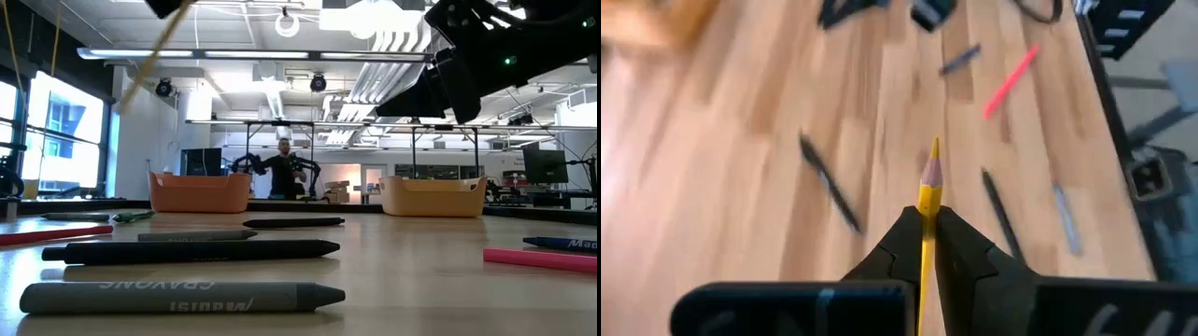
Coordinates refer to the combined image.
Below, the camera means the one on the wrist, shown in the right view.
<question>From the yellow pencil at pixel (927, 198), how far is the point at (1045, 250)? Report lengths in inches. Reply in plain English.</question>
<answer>Straight line: 12in.</answer>
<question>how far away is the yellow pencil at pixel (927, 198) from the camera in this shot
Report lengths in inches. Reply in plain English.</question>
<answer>Approximately 4in.</answer>
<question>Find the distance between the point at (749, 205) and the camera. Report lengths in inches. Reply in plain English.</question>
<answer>The camera is 14in from the point at (749, 205).</answer>
